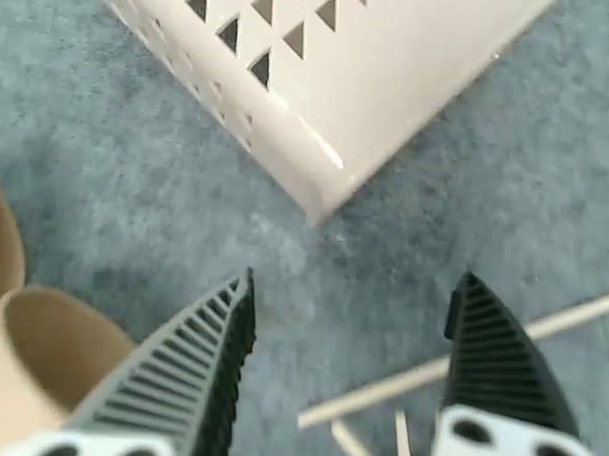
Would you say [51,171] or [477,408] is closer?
[477,408]

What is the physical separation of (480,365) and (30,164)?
0.22m

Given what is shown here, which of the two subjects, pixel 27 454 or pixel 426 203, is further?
pixel 426 203

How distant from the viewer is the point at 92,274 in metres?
0.22

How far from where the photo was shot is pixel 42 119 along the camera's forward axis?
23.0 centimetres

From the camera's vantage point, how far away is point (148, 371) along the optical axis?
0.304ft

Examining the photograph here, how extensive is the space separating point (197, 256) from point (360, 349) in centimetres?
8.8

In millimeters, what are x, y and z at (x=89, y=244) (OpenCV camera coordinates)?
(-102, 8, 221)

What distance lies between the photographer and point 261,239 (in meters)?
0.23

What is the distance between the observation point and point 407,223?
0.23 meters

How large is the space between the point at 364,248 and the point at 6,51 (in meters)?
0.20

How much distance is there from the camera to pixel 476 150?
0.23m

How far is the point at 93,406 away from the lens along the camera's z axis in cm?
8.3

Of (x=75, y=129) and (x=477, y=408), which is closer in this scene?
(x=477, y=408)

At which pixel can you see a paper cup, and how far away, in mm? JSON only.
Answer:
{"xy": [39, 349], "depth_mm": 176}

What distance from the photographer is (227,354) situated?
0.334 feet

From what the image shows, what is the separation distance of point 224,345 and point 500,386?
0.181 ft

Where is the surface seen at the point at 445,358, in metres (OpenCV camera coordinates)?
(0.065, 0.060, 0.219)
